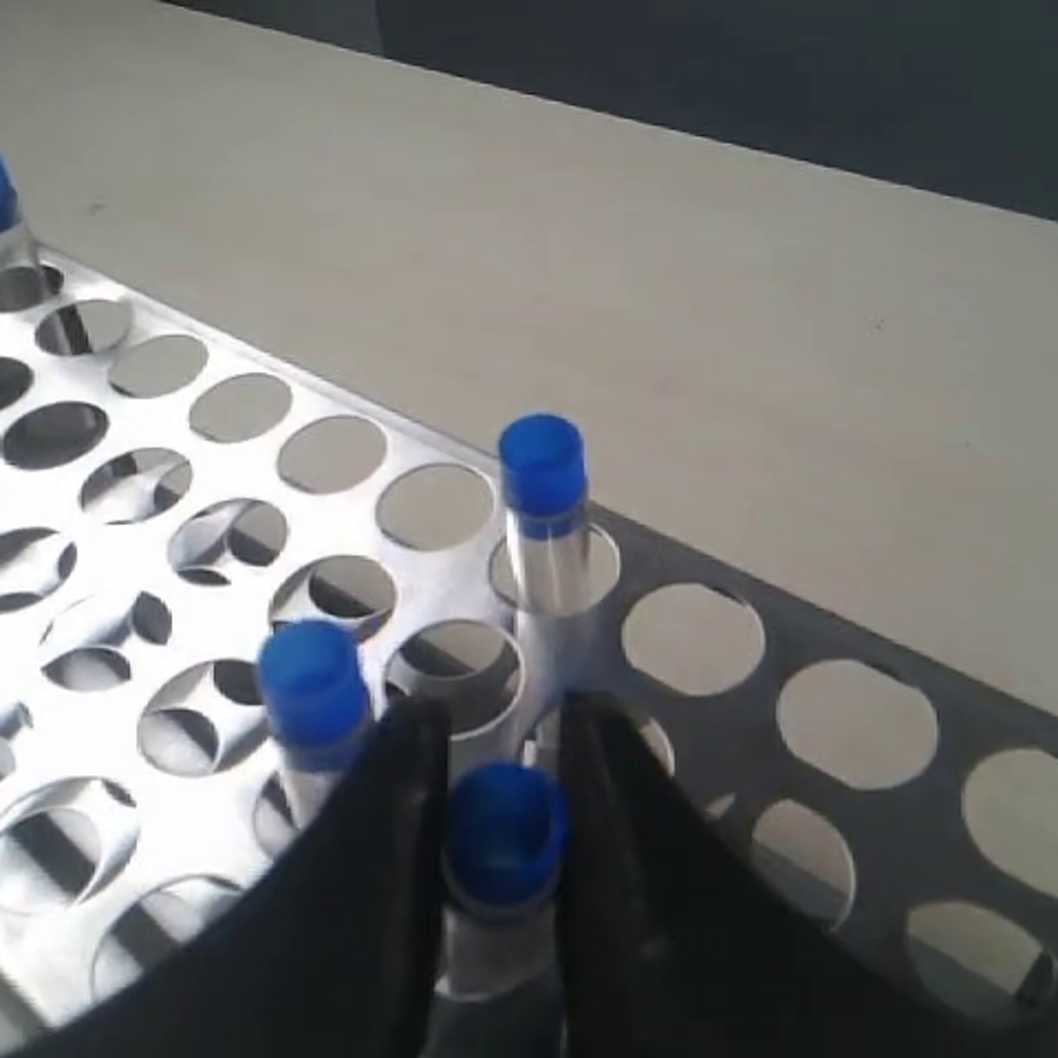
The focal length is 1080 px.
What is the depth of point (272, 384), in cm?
22.1
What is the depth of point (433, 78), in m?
0.563
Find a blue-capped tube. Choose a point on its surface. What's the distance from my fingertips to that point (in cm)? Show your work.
Where the fingertips would meet: pixel (505, 771), depth ≈ 12.0 cm
Blue-capped tube: pixel (309, 671), depth ≈ 12.0 cm
Ahead = object depth - fingertip depth = 12.0 - 12.0 = 0.0 cm
Right of the fingertips ≈ -2.2 cm
Down from the fingertips ≈ -1.1 cm
Total distance = sqrt(ahead^2 + right^2 + down^2) = sqrt(0.0^2 + (-2.2)^2 + (-1.1)^2) = 2.5 cm
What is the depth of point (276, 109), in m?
0.547
